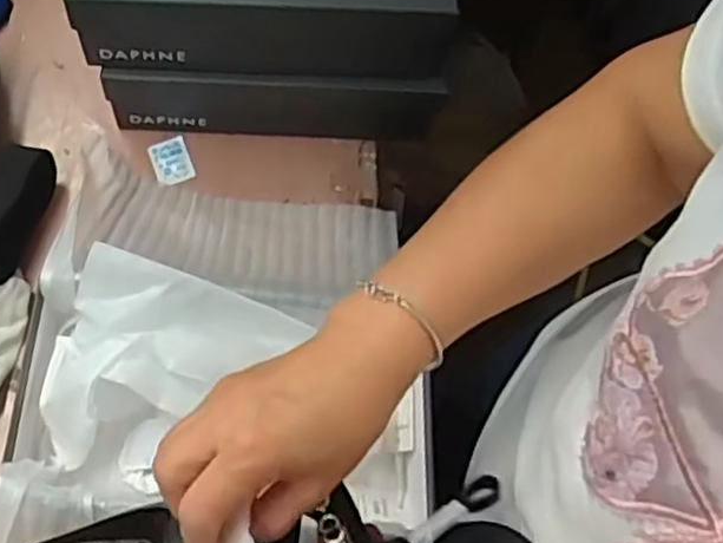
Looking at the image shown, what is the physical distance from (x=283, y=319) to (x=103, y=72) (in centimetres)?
26.2

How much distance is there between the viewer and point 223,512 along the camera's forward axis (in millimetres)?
365

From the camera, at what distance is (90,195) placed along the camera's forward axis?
0.656 meters

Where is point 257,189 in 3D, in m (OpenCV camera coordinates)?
(-0.099, -0.076, 0.725)

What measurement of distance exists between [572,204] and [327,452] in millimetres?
179

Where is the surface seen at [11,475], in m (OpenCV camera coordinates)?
(-0.239, 0.139, 0.524)

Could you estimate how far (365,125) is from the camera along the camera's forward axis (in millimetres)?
718

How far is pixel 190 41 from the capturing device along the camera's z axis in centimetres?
60.2

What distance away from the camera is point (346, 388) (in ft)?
1.282

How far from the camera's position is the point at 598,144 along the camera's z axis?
0.428 m

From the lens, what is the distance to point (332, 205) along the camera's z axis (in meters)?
0.719

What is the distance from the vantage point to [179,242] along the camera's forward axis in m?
0.681

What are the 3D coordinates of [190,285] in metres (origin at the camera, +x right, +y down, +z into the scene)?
(-0.127, 0.010, 0.569)

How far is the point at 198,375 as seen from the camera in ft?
1.828

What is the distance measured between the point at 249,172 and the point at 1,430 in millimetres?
311
